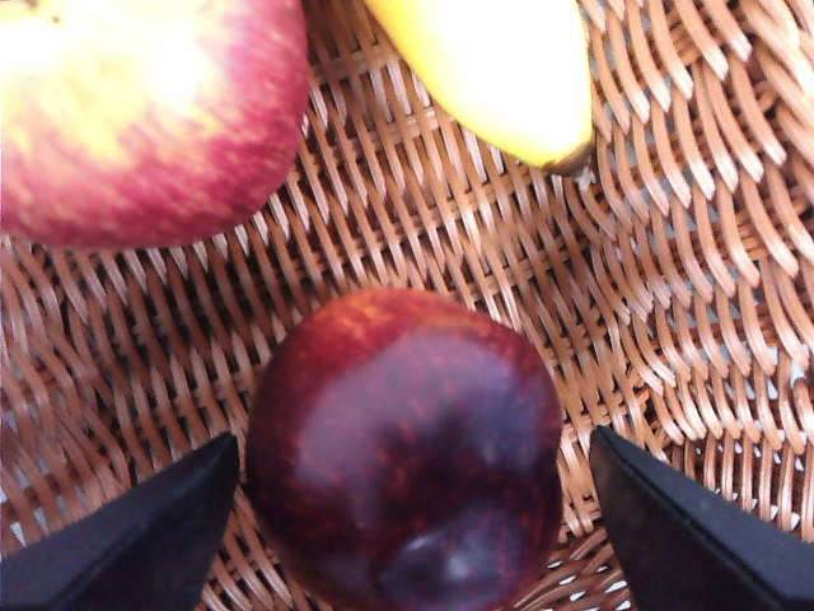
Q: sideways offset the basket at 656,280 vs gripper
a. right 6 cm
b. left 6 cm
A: a. right 6 cm
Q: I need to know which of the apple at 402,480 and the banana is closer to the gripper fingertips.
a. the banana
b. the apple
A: b. the apple
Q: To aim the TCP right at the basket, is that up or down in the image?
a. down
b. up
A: b. up
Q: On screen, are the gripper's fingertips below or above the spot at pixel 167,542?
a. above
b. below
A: a. above
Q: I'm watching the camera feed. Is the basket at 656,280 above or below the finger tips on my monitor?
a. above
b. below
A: a. above
